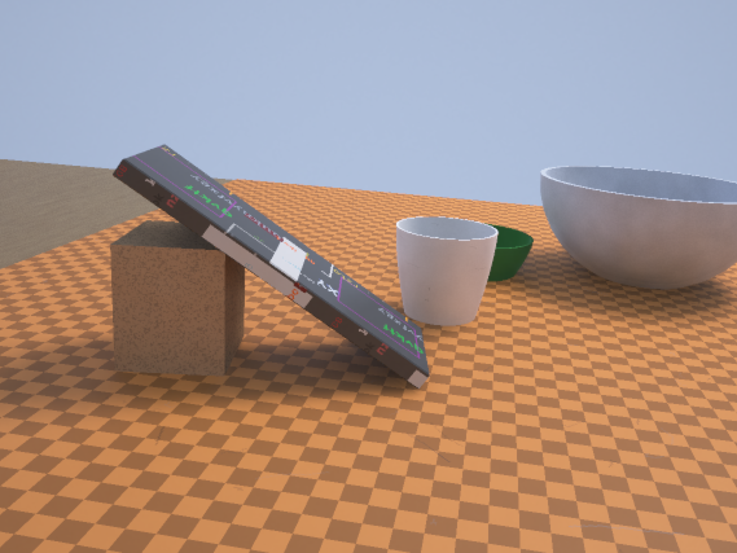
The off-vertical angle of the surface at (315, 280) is 56 degrees.
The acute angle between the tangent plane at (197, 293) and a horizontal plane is 90 degrees.
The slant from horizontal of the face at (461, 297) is 79 degrees.
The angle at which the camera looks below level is 17 degrees.
